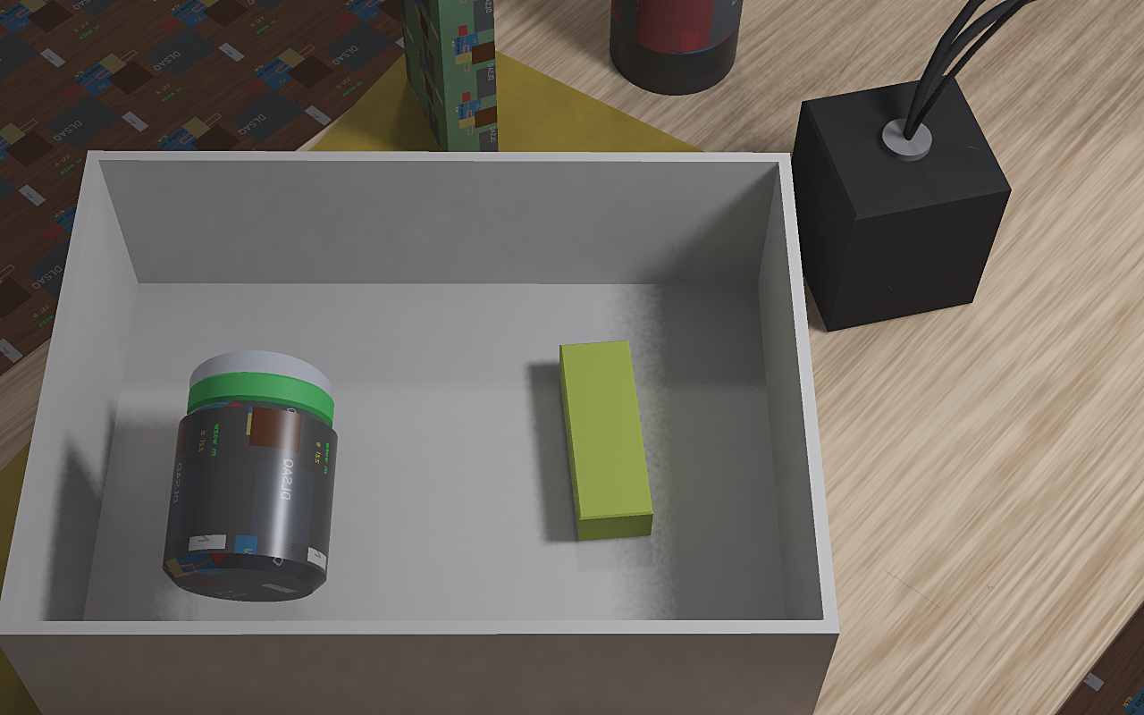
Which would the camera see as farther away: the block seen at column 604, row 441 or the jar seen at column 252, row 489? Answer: block
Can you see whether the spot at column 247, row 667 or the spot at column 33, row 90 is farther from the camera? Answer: spot at column 33, row 90
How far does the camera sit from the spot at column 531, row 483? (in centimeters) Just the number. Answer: 100.2
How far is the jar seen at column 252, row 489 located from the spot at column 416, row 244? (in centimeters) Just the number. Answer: 25.9
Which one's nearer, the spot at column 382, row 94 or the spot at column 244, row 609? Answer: spot at column 244, row 609
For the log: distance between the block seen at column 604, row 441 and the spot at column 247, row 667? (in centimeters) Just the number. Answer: 24.7
